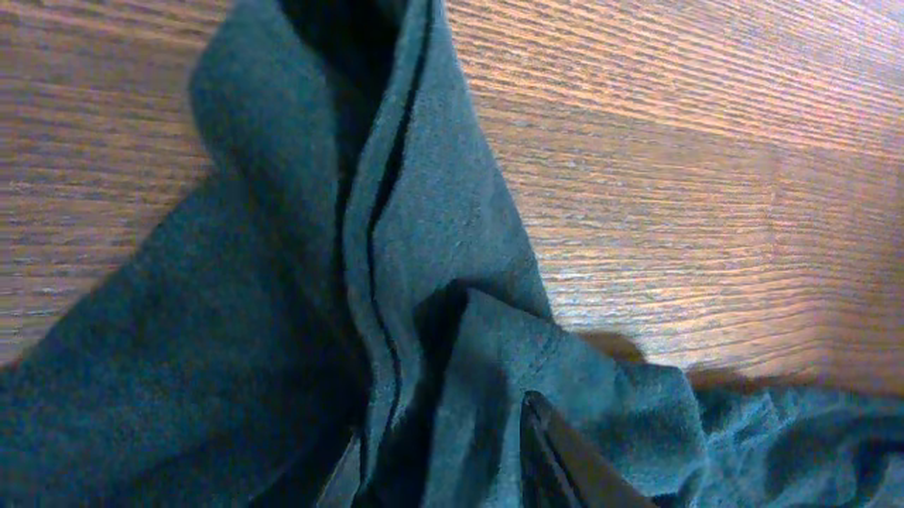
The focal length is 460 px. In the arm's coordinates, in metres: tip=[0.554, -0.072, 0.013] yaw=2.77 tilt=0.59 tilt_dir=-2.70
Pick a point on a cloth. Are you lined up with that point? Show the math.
Cloth: pixel (325, 305)
Spot straight below the gripper: (429, 399)
Gap right in the picture ~ -0.023 m
Gap up in the picture ~ 0.022 m
Picture right, in the arm's axes = (cos(yaw), sin(yaw)) = (cos(2.77), sin(2.77)) = (-0.932, 0.363)
Picture up, in the arm's axes = (-sin(yaw), cos(yaw)) = (-0.363, -0.932)
Move = gap right * picture right + gap up * picture up = -0.023 * (-0.932, 0.363) + 0.022 * (-0.363, -0.932) = (0.013, -0.029) m
Goal = tip + move = (0.554, -0.072) + (0.013, -0.029) = (0.567, -0.101) m
Distance to move = sqrt(0.013**2 + (-0.029)**2) = 0.032 m
Lined up (within 0.02 m)? 0.032 >= 0.02, so no
